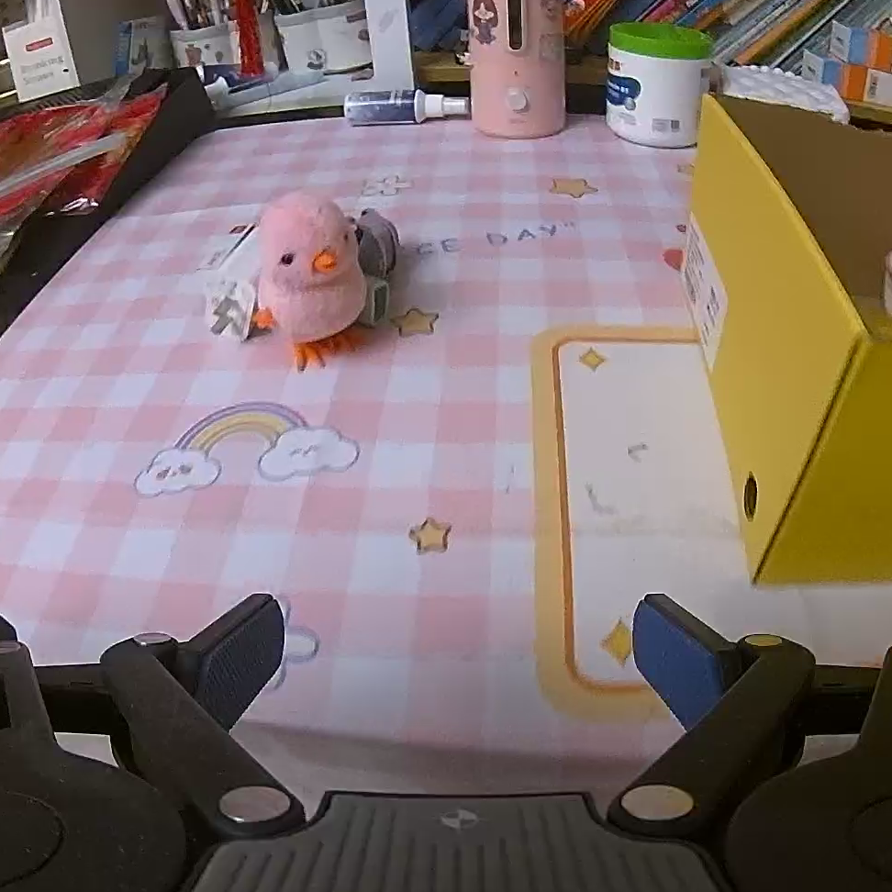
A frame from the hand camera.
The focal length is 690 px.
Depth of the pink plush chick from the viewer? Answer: 31.8 cm
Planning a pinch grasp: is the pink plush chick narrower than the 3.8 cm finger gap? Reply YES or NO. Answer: NO
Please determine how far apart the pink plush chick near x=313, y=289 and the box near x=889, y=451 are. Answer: 25.5 cm
